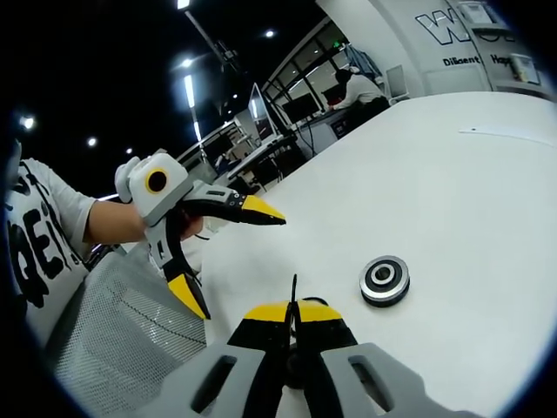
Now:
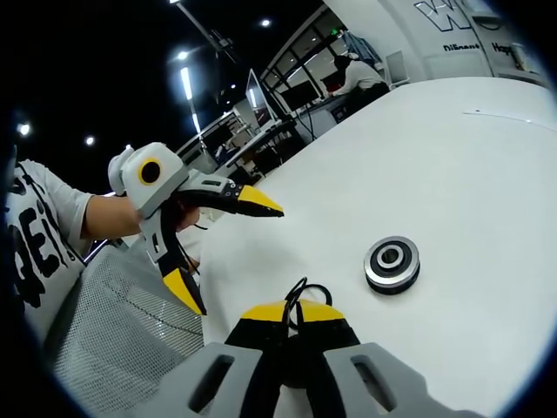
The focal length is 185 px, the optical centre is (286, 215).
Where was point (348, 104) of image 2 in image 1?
[348, 118]
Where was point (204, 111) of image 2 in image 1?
[206, 120]
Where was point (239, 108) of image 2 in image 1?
[240, 118]
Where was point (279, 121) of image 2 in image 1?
[281, 136]
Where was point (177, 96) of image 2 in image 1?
[180, 103]
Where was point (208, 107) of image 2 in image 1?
[209, 116]
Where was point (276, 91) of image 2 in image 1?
[277, 103]
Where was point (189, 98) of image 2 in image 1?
[191, 106]
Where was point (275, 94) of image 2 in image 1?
[276, 106]
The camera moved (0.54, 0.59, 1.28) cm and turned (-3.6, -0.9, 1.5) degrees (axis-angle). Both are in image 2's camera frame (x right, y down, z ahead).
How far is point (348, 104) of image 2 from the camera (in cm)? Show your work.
Same point in image 1: (348, 118)
Lens distortion: too large to triangulate
Depth by eye ≈ 150.4 cm
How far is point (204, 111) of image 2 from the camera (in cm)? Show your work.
Same point in image 1: (206, 120)
Lens distortion: too large to triangulate
Depth by eye ≈ 352.9 cm
